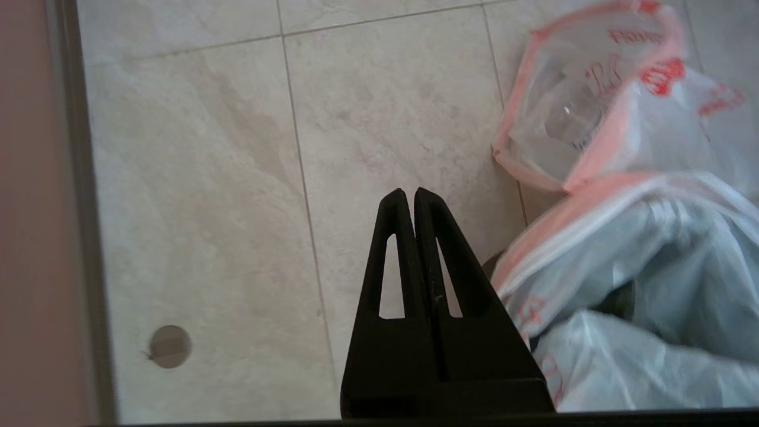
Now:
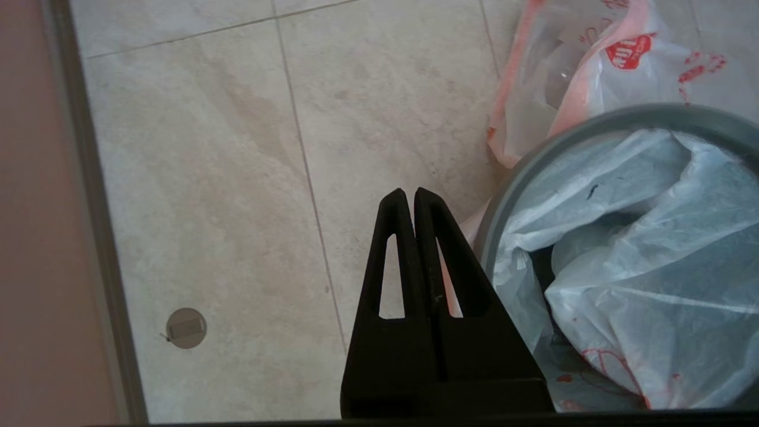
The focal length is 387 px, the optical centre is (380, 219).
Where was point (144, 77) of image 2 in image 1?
[146, 88]
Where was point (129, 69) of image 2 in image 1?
[131, 79]
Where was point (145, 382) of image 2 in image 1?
[122, 402]
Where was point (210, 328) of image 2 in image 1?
[194, 347]
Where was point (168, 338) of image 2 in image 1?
[150, 356]
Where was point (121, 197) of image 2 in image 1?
[112, 207]
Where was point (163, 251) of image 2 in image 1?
[152, 265]
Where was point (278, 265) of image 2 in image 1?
[270, 285]
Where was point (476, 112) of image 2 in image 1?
[479, 139]
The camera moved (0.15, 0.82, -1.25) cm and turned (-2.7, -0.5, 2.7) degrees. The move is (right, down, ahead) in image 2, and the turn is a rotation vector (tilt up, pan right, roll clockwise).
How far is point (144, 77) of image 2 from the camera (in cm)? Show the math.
Same point in image 1: (146, 88)
Lens distortion: small
Corrected for the turn = (146, 88) rotated by (2.7, 0.5, -2.7) degrees = (140, 79)
Parallax in x = 140 − 144 = -4 px, too small to triangulate
Estimated depth ≈ 60.2 cm
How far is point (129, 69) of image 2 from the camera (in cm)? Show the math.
Same point in image 1: (131, 79)
Lens distortion: small
Corrected for the turn = (131, 79) rotated by (2.7, 0.5, -2.7) degrees = (125, 71)
Parallax in x = 125 − 129 = -4 px, too small to triangulate
Estimated depth ≈ 60.4 cm
